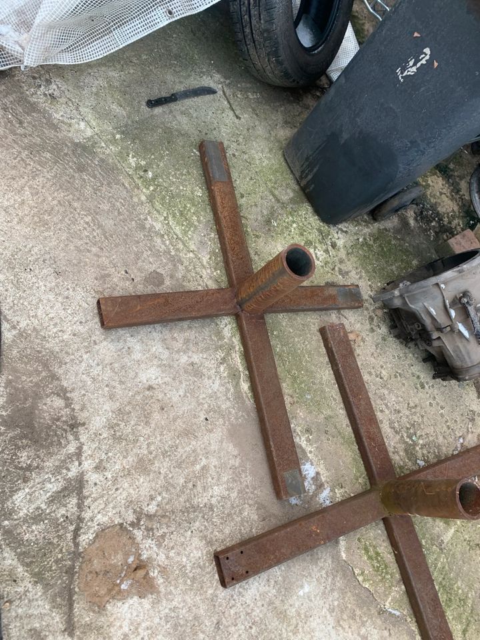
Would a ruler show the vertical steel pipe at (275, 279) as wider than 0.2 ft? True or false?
True.
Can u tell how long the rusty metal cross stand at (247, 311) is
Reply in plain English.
3.2 ft or so.
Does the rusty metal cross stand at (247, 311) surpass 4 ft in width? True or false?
False.
